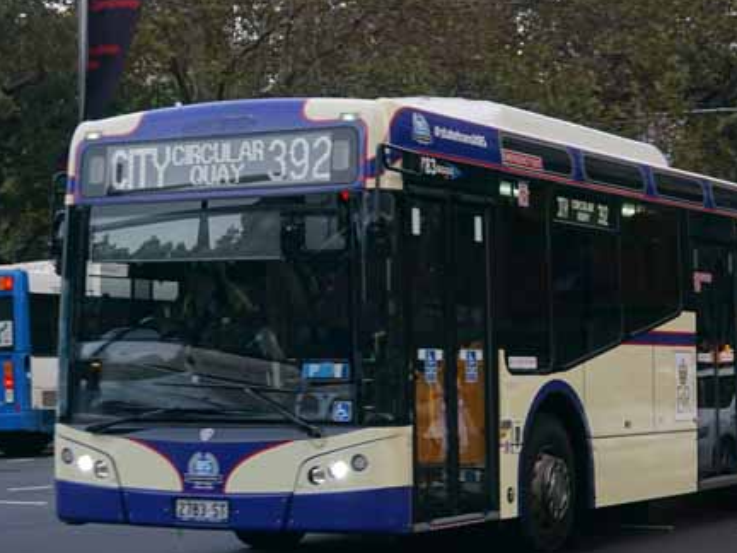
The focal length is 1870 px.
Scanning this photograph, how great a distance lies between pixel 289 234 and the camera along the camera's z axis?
11237 mm

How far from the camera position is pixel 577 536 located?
1500 cm

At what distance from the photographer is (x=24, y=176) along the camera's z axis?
148ft

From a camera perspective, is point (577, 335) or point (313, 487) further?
point (577, 335)

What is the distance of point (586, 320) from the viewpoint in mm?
13569

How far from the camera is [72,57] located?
1728 inches

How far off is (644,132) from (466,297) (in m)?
28.8

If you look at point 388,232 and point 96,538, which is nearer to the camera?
point 388,232

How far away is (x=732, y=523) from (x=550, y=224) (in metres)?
4.50

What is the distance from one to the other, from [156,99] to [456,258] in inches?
1312

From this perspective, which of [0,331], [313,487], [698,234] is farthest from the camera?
[0,331]

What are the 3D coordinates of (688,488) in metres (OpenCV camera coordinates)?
(2.62, 1.74, 15.24)

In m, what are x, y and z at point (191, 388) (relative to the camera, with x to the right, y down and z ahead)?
(-1.07, 0.68, 11.36)

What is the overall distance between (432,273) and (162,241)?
1.69 metres

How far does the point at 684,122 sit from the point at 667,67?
132cm

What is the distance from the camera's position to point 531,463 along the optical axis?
1261 centimetres

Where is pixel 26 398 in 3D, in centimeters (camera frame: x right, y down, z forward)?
(-516, 184, 2824)

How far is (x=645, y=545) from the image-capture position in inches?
567

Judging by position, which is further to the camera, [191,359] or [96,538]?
[96,538]

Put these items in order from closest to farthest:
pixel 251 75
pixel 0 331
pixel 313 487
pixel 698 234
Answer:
pixel 313 487
pixel 698 234
pixel 0 331
pixel 251 75

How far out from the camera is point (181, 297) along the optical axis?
11442 millimetres

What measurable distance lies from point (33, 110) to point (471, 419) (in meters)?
34.3

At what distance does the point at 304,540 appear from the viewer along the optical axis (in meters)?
14.8
